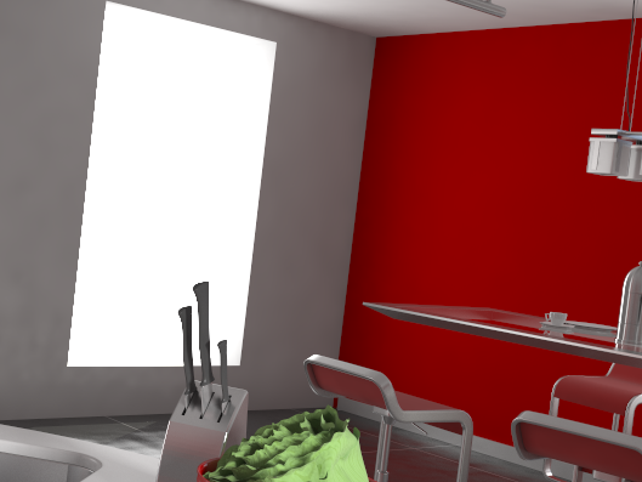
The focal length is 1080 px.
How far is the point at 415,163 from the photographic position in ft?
23.7

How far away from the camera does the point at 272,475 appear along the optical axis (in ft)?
3.95

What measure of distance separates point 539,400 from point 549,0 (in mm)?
2267

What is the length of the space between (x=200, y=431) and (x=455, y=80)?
5.82 m

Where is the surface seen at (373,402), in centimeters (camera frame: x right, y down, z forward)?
(16, 52, 347)

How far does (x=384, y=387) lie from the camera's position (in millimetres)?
3351

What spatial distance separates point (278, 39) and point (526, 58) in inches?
60.7

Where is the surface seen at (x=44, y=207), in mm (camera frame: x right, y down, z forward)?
(-1538, -190, 5877)

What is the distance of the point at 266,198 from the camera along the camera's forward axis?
701 cm

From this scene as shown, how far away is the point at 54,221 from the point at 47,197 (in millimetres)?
143

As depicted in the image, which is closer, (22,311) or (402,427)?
(22,311)

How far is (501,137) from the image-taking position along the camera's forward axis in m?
6.75

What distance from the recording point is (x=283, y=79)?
23.0 feet

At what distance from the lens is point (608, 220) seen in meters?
6.19

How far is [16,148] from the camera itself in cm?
573

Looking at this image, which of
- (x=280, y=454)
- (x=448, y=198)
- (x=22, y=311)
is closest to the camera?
(x=280, y=454)

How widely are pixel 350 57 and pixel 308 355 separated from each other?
2050 mm

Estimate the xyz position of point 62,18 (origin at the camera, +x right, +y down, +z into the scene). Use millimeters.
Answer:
(-1426, -1228, 5850)

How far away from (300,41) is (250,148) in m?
0.77

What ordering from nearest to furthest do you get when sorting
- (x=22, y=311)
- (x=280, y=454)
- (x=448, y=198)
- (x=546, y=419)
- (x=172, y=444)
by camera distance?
(x=280, y=454) → (x=172, y=444) → (x=546, y=419) → (x=22, y=311) → (x=448, y=198)

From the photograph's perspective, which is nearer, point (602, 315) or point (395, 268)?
point (602, 315)

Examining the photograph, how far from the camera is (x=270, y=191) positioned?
7020 millimetres
